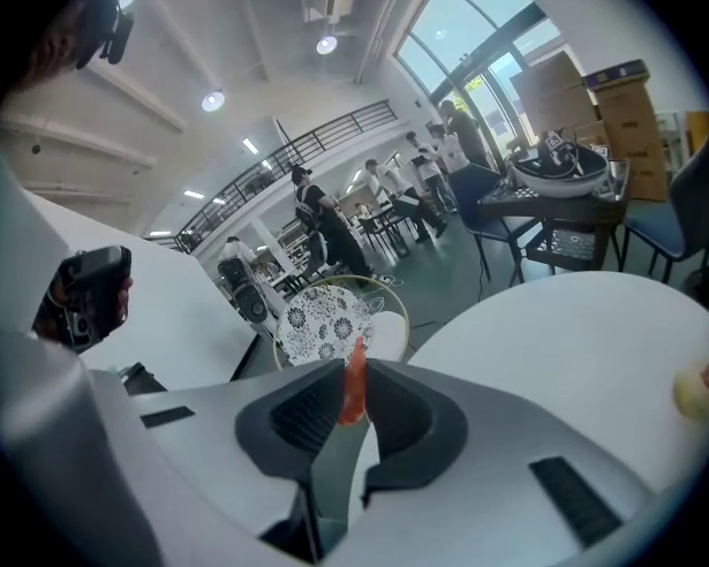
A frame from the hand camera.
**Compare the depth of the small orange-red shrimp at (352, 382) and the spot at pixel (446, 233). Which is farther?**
The spot at pixel (446, 233).

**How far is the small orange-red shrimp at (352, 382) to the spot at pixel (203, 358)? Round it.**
2.9 m.

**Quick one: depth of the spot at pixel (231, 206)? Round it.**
3.9 m.

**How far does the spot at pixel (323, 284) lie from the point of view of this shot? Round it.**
0.8 m.

